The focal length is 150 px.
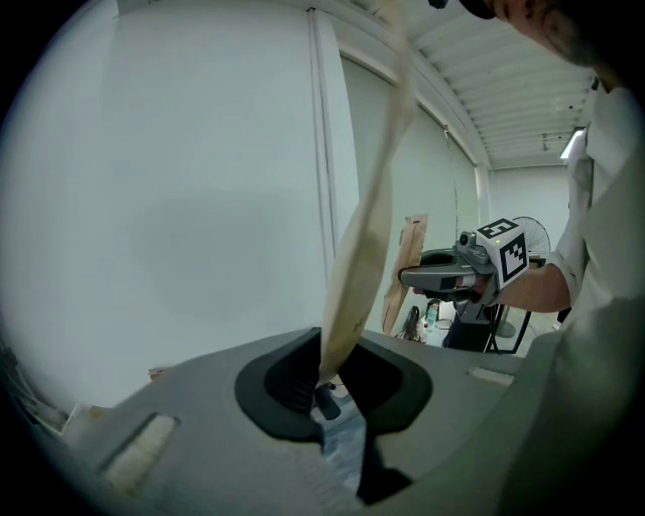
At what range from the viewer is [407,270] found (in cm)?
20.3

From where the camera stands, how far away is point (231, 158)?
0.303 metres

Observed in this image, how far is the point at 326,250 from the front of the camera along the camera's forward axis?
0.450 metres

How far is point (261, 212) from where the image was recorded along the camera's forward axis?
357 mm

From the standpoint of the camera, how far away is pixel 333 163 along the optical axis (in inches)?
16.18

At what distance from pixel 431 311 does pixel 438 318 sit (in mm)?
336

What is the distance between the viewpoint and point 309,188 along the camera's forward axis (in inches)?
16.30

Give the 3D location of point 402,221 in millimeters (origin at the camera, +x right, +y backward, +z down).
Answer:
(492, -886, -216)

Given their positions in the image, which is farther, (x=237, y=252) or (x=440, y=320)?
(x=440, y=320)

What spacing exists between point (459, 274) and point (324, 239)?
0.344 meters

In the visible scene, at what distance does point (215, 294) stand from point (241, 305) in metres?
0.071

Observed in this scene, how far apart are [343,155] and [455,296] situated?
18.40 inches

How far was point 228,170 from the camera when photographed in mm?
304

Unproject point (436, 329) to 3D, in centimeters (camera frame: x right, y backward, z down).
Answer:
(107.5, -117.8, 70.8)

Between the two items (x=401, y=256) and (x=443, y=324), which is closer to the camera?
(x=401, y=256)

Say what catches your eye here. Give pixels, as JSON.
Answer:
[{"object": "long beige paper toothbrush sleeve", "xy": [366, 232]}]

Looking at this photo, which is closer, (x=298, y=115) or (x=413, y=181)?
(x=298, y=115)

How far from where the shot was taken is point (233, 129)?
0.951ft
